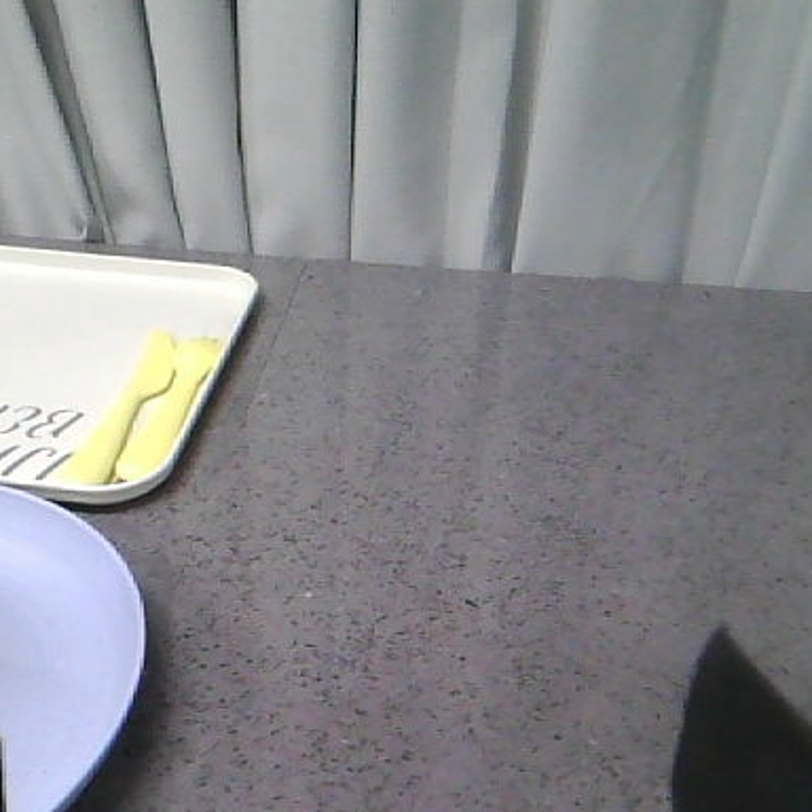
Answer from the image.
the plate at (13, 601) sideways distance from gripper:
Left: 12cm.
fingertip advance needed to reach the plate at (13, 601):
27cm.
